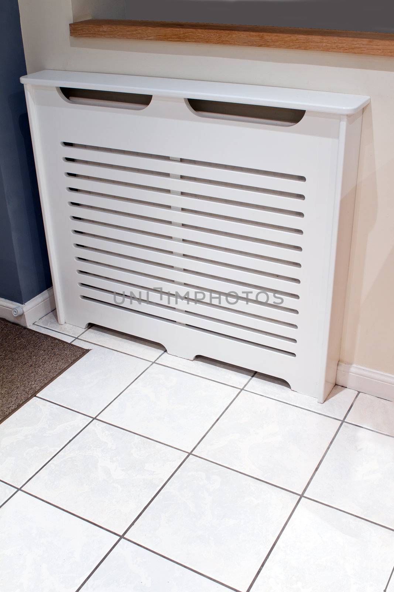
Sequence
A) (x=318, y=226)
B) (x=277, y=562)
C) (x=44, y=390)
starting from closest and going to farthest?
(x=277, y=562), (x=318, y=226), (x=44, y=390)

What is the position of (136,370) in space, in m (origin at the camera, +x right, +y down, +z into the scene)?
(-0.20, 0.24, 1.93)

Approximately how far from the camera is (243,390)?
1839 millimetres

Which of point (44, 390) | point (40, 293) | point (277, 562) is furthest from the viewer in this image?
point (40, 293)

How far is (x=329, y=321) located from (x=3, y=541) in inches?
39.1

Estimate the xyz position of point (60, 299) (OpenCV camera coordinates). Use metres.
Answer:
(-0.49, 0.01, 2.15)

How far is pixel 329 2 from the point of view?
1.73 m

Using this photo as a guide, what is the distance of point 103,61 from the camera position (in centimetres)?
181

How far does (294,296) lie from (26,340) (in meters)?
0.98

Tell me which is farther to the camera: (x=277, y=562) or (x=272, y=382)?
(x=272, y=382)

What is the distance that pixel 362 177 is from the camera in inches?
62.2

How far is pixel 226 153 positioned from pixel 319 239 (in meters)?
0.34

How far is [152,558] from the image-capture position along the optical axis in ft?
4.38

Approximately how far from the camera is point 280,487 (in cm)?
151

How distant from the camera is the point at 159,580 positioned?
1287 mm

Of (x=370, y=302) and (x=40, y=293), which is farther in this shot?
(x=40, y=293)

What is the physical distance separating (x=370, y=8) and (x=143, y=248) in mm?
963

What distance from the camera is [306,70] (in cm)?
154

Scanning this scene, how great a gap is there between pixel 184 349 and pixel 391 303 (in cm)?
68

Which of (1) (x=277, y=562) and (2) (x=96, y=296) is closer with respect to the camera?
(1) (x=277, y=562)

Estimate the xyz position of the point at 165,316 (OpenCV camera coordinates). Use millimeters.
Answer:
(-104, 67, 1961)

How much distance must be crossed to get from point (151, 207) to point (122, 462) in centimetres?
75

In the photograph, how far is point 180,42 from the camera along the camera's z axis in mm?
1660
